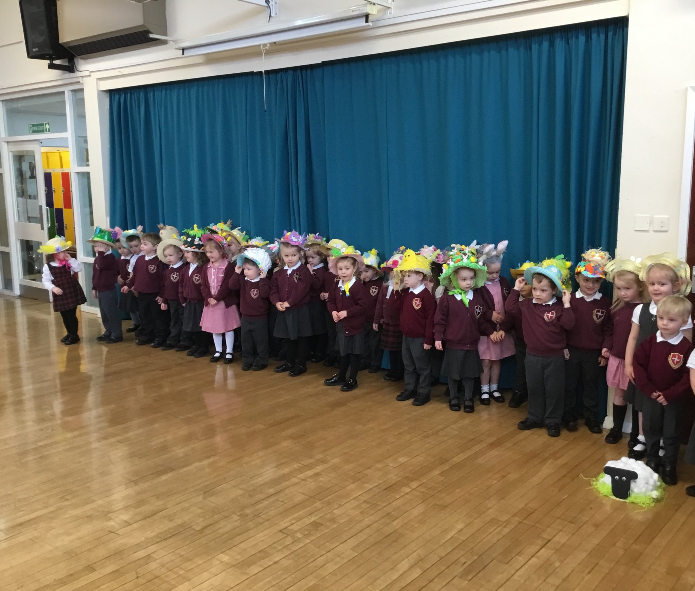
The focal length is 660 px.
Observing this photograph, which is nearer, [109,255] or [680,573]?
[680,573]

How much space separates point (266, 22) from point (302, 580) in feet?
16.7

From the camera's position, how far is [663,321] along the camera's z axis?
3.50 metres

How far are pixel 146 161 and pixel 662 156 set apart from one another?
220 inches

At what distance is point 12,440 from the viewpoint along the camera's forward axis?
432cm

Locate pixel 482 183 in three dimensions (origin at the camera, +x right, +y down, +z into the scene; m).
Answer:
(1.05, -0.87, 5.11)

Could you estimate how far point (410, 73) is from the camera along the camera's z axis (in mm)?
5371

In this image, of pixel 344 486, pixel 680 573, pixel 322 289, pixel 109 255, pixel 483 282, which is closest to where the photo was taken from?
pixel 680 573

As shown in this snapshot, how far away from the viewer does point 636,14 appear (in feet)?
13.3

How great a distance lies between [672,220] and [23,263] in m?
8.74

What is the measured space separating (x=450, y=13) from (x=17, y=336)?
5591mm

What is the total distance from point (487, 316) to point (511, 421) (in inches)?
30.1

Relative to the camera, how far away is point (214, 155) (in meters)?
6.98

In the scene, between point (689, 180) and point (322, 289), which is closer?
point (689, 180)

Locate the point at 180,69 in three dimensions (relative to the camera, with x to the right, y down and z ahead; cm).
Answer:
(-178, -240, 698)

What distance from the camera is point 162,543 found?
3.05 m

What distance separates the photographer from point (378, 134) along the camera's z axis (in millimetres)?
5637

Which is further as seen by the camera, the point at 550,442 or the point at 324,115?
the point at 324,115

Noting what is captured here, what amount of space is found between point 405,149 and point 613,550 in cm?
354

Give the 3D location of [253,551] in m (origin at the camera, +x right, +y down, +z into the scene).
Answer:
(-0.43, 1.16, 2.97)

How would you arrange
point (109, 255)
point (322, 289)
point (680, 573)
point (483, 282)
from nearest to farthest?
point (680, 573) → point (483, 282) → point (322, 289) → point (109, 255)

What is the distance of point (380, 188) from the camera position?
5.72 m

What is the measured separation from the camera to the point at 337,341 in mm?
5535
